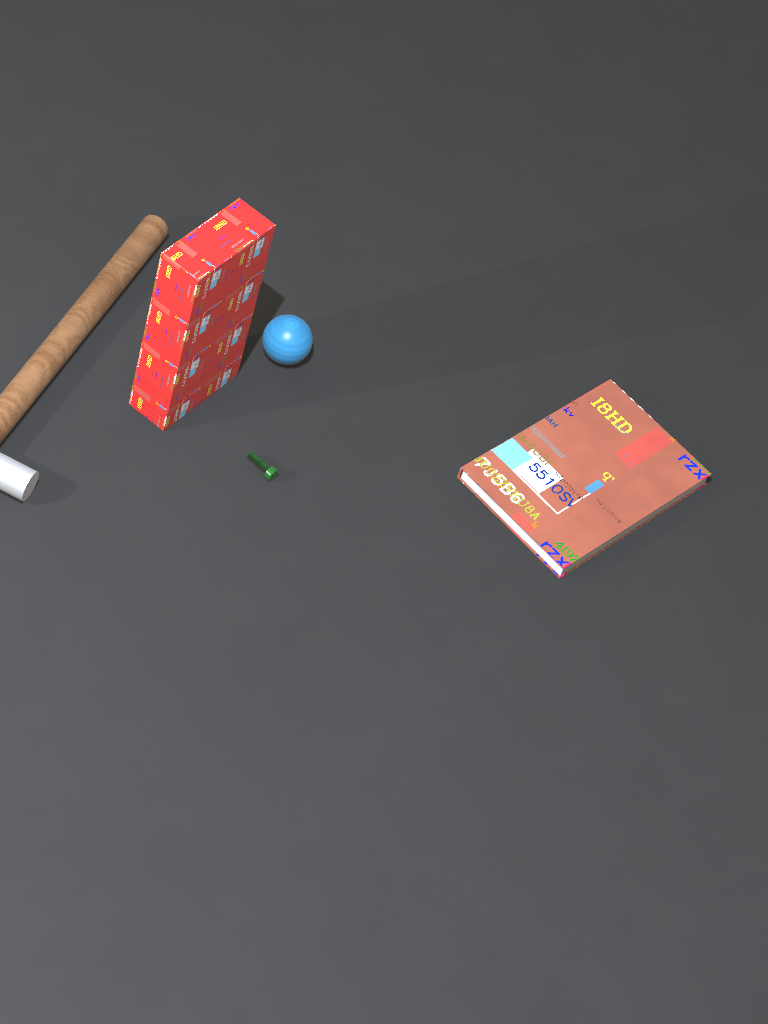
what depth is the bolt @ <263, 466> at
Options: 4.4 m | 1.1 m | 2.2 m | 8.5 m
2.2 m
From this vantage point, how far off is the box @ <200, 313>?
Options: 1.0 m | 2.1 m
2.1 m
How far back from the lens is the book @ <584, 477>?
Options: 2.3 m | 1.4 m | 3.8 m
2.3 m
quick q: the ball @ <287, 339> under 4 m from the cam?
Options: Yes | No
Yes
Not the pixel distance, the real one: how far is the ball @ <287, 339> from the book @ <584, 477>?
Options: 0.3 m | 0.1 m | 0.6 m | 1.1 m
0.3 m
